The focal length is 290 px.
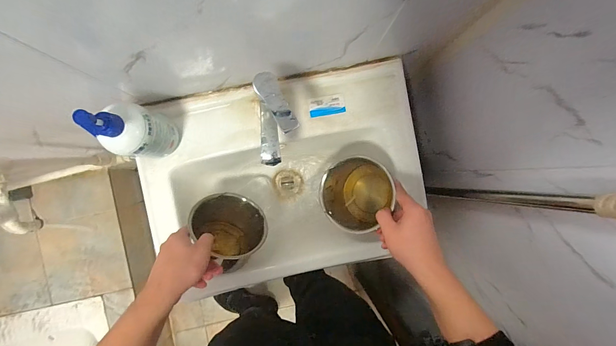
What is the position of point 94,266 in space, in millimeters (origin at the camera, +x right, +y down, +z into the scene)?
(-790, 347, 1069)

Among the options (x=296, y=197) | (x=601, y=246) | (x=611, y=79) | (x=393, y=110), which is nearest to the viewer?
(x=611, y=79)

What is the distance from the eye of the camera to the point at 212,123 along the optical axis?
52.4 centimetres

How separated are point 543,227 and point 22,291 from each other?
5.109ft

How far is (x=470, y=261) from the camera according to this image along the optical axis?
0.567 meters

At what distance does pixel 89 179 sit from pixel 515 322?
1334 millimetres

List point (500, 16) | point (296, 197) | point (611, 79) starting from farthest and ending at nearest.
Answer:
point (296, 197), point (500, 16), point (611, 79)

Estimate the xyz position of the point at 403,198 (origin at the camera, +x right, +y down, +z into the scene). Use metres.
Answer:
(0.147, 0.040, 0.446)

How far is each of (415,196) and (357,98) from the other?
204 mm

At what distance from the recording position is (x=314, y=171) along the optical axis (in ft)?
2.107

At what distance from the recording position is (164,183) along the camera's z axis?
20.18 inches

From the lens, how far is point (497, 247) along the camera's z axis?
1.633 feet

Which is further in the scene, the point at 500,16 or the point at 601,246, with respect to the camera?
the point at 500,16

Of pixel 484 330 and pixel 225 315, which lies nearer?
pixel 484 330

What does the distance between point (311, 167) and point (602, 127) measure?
454mm

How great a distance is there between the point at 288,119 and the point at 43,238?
1.200 meters

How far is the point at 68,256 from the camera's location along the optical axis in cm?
110.1

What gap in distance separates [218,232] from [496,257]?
1.622ft

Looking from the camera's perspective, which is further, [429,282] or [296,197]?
[296,197]

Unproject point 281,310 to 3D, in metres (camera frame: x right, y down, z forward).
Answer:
(-0.117, 0.608, 1.278)

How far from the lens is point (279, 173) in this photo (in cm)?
63.9

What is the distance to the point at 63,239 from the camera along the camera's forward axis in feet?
3.530

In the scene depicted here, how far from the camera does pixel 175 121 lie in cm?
50.0
